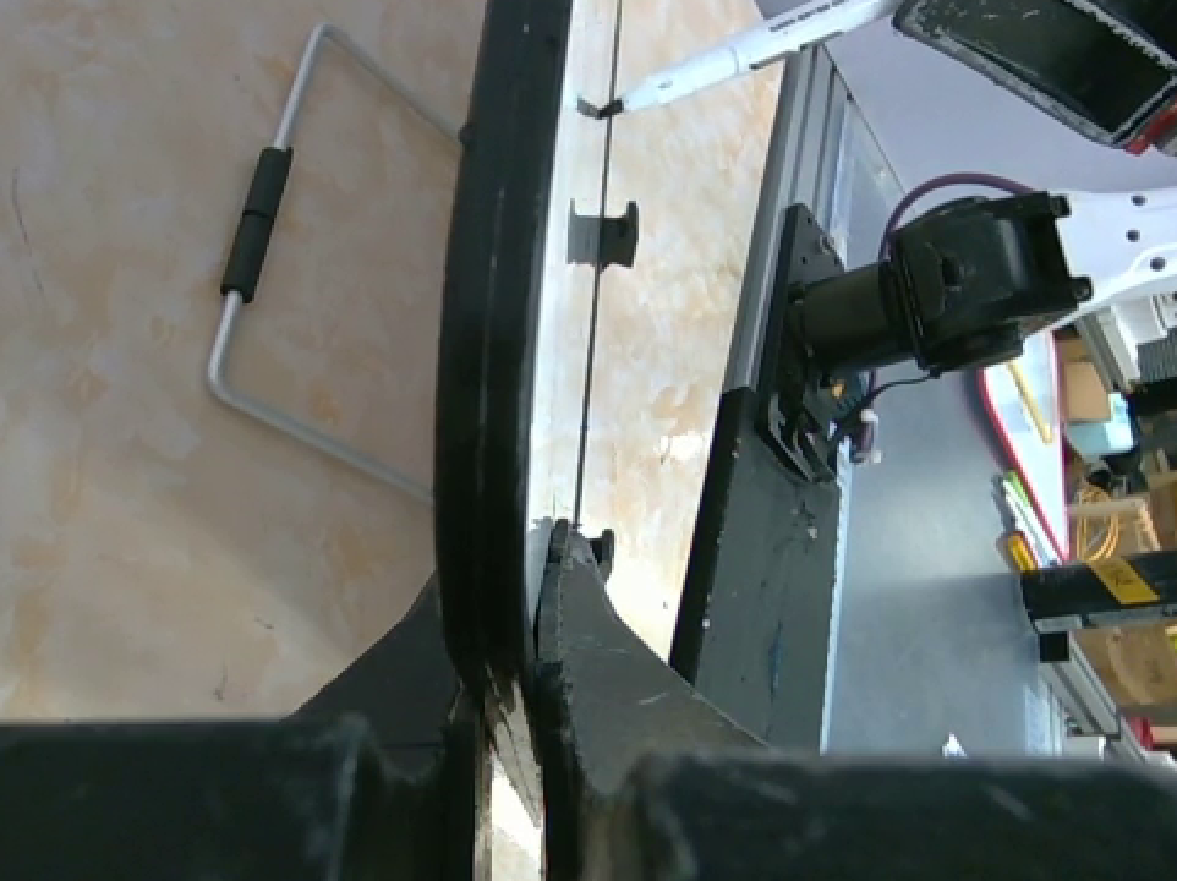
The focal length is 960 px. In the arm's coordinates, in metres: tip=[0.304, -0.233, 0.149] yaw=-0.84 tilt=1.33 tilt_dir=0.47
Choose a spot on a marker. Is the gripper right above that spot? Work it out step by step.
Marker: pixel (752, 50)
Going straight down, the gripper lands at: (122, 642)
Offset right in the image ≈ 0.069 m
Offset up in the image ≈ 0.134 m
Image right, in the arm's axes = (cos(yaw), sin(yaw)) = (cos(-0.84), sin(-0.84)) = (0.667, -0.745)
Image up, in the arm's axes = (-sin(yaw), cos(yaw)) = (0.745, 0.667)
Move = offset right × image right + offset up × image up = 0.069 × (0.667, -0.745) + 0.134 × (0.745, 0.667) = (0.146, 0.038) m
Goal = tip + move = (0.304, -0.233) + (0.146, 0.038) = (0.450, -0.195) m
Distance to move = √(0.146² + 0.038²) = 0.151 m
Lined up (within 0.02 m)? 0.151 ≥ 0.02, so no
